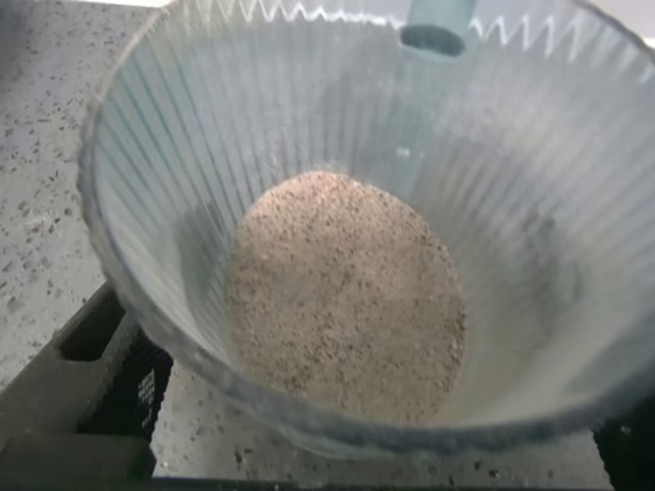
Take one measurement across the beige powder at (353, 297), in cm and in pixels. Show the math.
True span ~ 8.8 cm
Edge pixels: (232, 252), (462, 339)
Span in pixels = sqrt((462 - 232)**2 + (339 - 252)**2) = 246 px
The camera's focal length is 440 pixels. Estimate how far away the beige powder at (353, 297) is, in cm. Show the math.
Depth = focal length * true span / span in pixels = 440 * 8.8 / 246 = 15.7 cm
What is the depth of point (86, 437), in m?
0.064
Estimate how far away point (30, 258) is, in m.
0.165
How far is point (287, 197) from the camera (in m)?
0.174
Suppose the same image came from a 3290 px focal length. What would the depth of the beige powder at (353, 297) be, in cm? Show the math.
Depth = focal length * true span / span in pixels = 3290 * 8.8 / 246 = 117.7 cm
